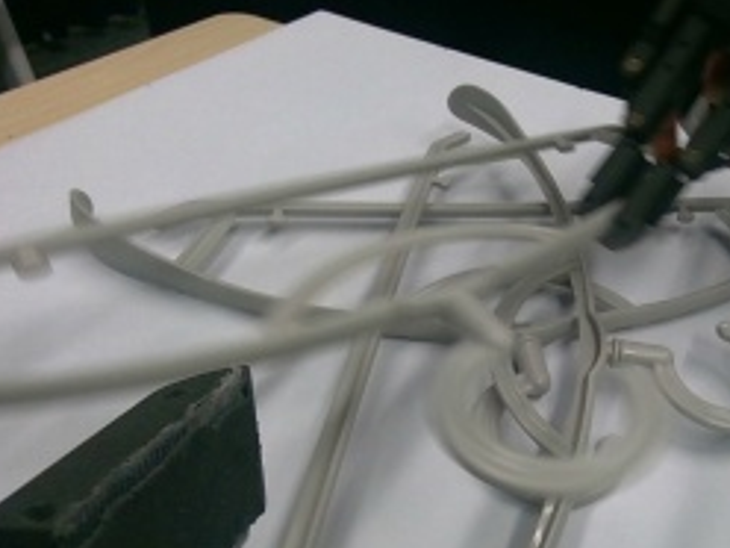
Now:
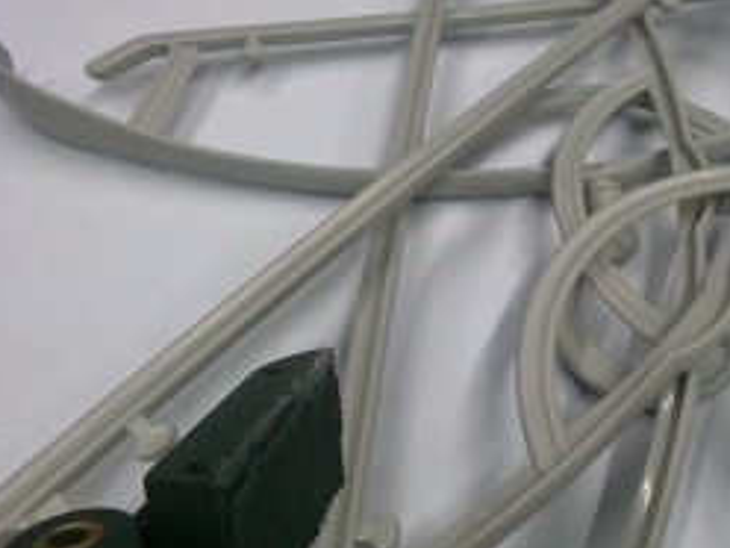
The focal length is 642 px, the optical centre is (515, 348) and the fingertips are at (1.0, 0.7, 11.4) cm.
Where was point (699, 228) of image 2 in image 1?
[592, 374]
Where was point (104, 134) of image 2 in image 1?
[154, 267]
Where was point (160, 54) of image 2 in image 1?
[205, 214]
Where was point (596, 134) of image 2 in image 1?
[525, 300]
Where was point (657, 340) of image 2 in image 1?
[556, 453]
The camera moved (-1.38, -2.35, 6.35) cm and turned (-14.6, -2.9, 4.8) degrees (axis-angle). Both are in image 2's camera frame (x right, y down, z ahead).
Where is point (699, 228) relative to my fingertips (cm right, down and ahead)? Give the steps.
In image 1: (592, 374)
Lens distortion: small
Without the rotation = (592, 374) rotated by (14.6, 2.9, -4.8) degrees = (623, 200)
Parallax in x = 623 - 699 = -76 px
Pixels from centre = 623 - 515 = 108 px
Depth = (focal length × move right - pixels from centre × move ahead) / parallax = (642 × (-1.38) - 108 × 6.35) / (-76) = (-885.96 - 685.8) / (-76) = -1571.76 / (-76) = 20.7 cm
Right of the camera = (x - centre x) × depth / focal length = (699 - 515) × 20.7 / 642 = 5.9 cm
Down from the camera = (y - centre y) × depth / focal length = (228 - 348) × 20.7 / 642 = -3.9 cm
From the fingertips = (right, down, depth) - fingertips = (5.9, -3.9, 20.7) - (1.0, 0.7, 11.4) = (4.9, -4.6, 9.3) cm
Between the fingers? no
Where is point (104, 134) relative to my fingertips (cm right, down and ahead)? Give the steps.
In image 1: (154, 267)
Lens distortion: small
Without the rotation = (154, 267) rotated by (14.6, 2.9, -4.8) degrees = (163, 128)
Parallax in x = 163 - 104 = 59 px
Pixels from centre = 163 - 515 = -352 px
Depth = (focal length × move right - pixels from centre × move ahead) / parallax = (642 × (-1.38) - (-352) × 6.35) / 59 = (-885.96 - (-2235.2)) / 59 = 1349.24 / 59 = 22.9 cm
Right of the camera ≈ -14.9 cm
Down from the camera ≈ -7.7 cm
From the fingertips = (right, down, depth) - fingertips = (-14.9, -7.7, 22.9) - (1.0, 0.7, 11.4) = (-15.9, -8.4, 11.5) cm
Between the fingers? no
